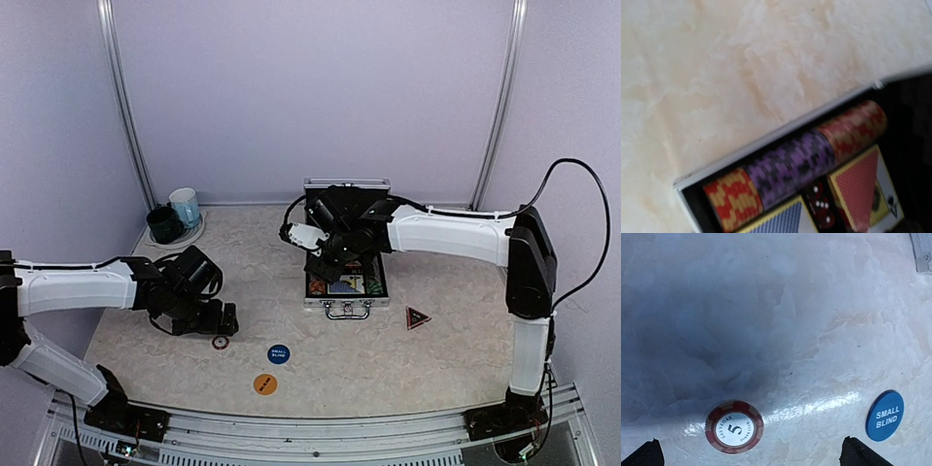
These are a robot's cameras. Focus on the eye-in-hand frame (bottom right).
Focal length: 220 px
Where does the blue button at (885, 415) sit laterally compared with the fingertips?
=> The horizontal offset in the image from the tool tip to the blue button at (885, 415) is 121 millimeters to the right.
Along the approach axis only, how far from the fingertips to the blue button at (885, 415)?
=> The remaining forward travel before the fingers are even with the blue button at (885, 415) is 56 millimeters.
